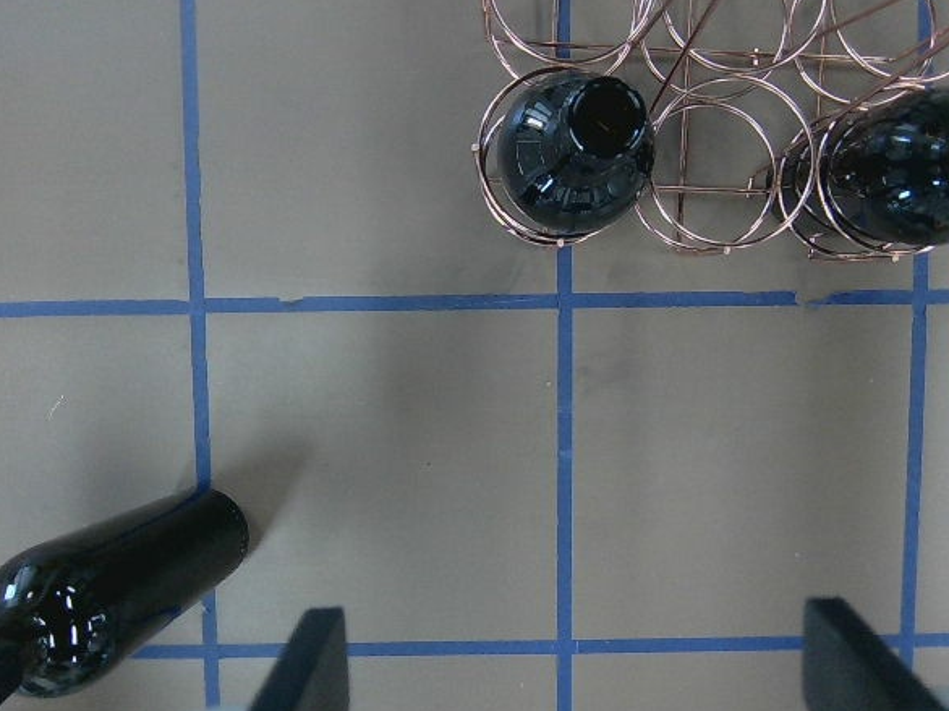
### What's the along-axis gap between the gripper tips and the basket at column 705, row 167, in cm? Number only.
34.7

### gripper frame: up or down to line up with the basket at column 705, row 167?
up

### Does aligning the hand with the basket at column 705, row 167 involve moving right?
yes

